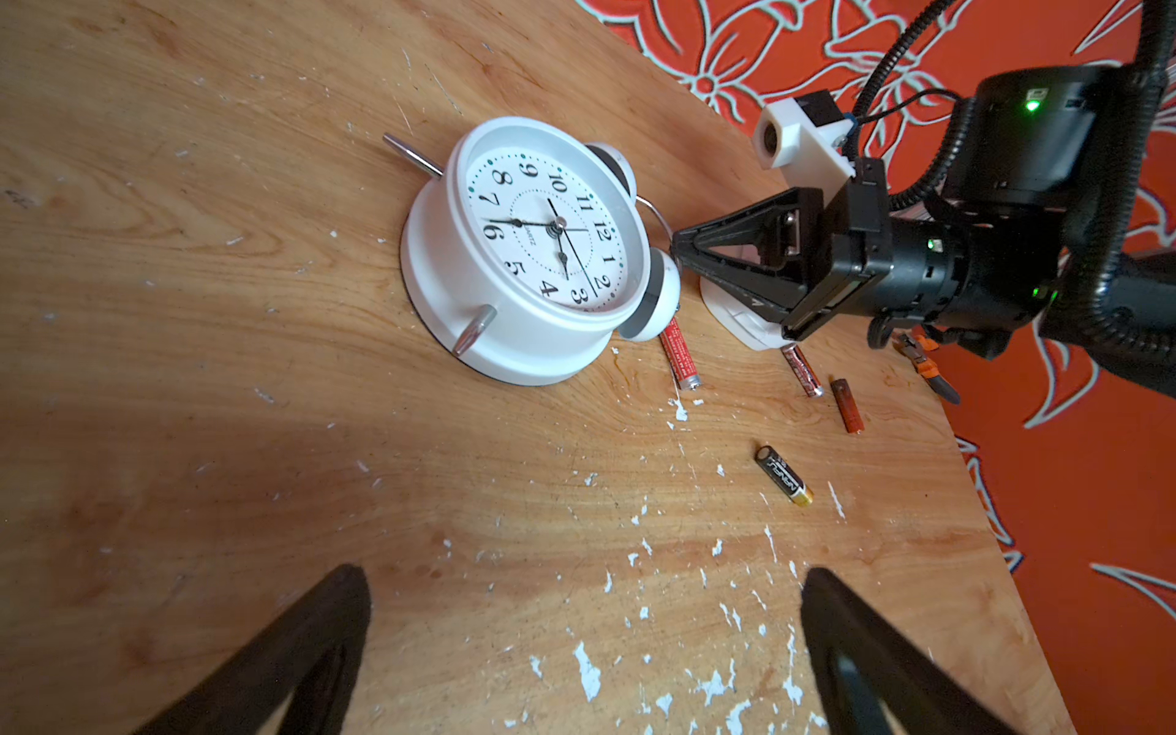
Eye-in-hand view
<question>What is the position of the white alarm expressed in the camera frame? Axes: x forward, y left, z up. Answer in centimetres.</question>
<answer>(18.4, 2.9, 4.1)</answer>
